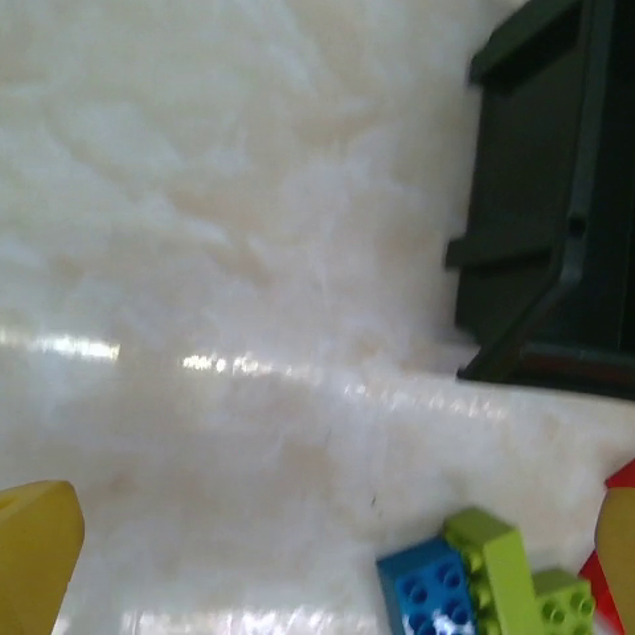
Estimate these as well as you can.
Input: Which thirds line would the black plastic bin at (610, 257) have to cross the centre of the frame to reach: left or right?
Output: Left
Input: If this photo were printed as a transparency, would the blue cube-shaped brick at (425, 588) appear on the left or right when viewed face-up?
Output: Right
